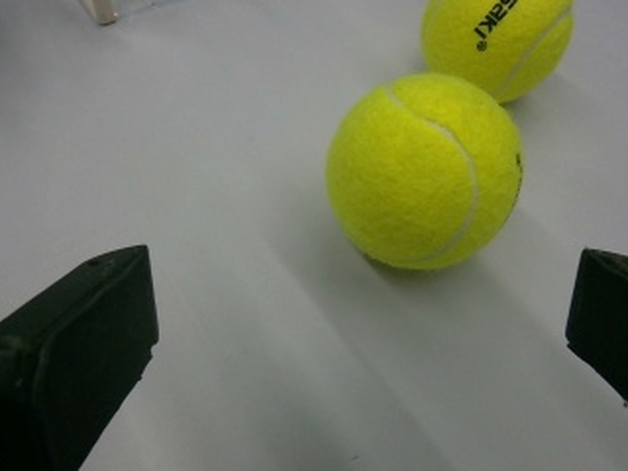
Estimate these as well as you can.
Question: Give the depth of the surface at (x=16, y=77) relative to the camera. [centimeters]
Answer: 22.7

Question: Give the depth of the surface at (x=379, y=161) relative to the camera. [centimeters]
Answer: 12.5

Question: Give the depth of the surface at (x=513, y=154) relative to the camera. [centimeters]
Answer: 12.6

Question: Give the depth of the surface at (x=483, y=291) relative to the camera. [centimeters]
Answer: 16.2

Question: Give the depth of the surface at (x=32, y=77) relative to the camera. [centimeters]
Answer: 22.7

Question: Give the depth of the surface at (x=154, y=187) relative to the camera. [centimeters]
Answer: 18.8

